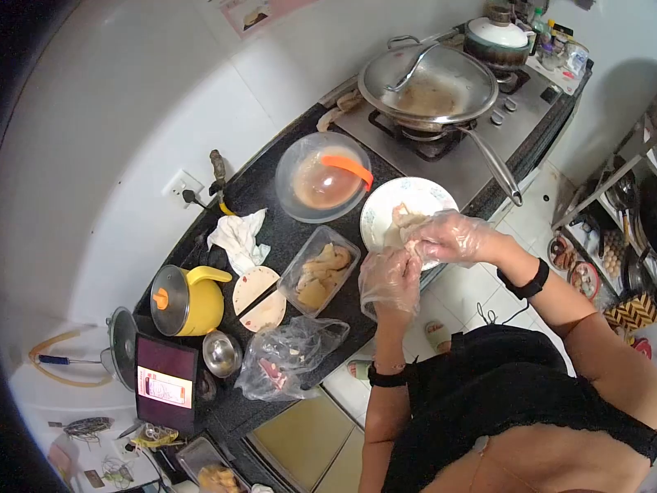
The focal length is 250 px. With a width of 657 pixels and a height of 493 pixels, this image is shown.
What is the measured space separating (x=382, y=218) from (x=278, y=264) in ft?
0.875

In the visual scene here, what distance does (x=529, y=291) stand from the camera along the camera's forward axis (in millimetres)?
272

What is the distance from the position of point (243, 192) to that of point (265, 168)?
94mm

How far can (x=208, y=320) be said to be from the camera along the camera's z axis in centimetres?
56.3

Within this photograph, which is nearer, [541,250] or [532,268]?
[532,268]

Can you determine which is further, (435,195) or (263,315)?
(263,315)

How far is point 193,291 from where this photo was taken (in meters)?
0.510

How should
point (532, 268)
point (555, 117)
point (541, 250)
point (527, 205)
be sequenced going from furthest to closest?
point (527, 205) > point (541, 250) > point (555, 117) > point (532, 268)

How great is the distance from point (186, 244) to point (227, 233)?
15.9 cm

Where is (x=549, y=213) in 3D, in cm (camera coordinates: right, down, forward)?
(131.2, -20.2, 107.1)

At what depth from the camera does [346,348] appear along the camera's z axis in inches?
19.47

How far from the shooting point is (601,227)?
0.655 metres

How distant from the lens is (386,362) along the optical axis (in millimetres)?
334

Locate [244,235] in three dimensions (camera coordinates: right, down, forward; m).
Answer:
(-0.220, -0.029, 0.635)

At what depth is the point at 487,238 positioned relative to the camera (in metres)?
0.291

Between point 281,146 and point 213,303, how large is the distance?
1.471 ft

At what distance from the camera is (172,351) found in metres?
0.503

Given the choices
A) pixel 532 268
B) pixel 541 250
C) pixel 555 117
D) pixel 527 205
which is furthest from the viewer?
pixel 527 205

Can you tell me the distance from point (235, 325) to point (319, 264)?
28.3cm

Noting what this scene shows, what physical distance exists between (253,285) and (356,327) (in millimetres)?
266

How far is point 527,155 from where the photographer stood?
47.9 centimetres

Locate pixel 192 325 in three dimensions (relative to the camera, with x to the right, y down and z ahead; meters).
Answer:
(-0.322, 0.179, 0.505)

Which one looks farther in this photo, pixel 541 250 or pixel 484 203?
pixel 541 250
